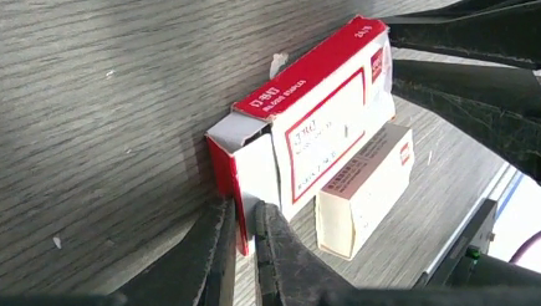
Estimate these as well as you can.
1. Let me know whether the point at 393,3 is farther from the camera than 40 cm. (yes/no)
no
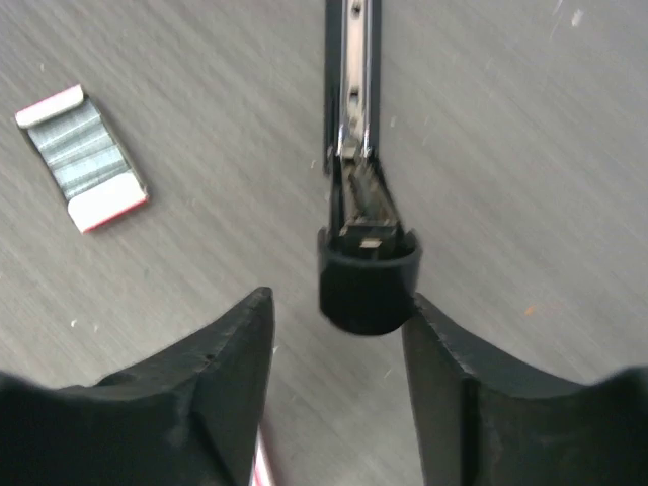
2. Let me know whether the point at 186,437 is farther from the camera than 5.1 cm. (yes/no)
yes
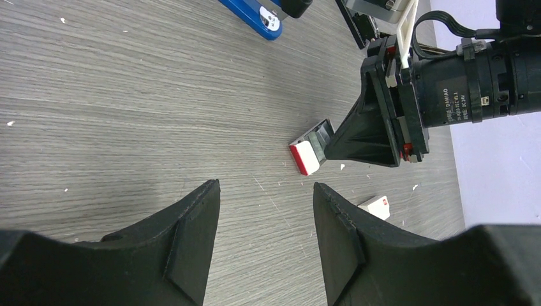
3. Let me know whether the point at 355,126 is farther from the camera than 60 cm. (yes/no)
no
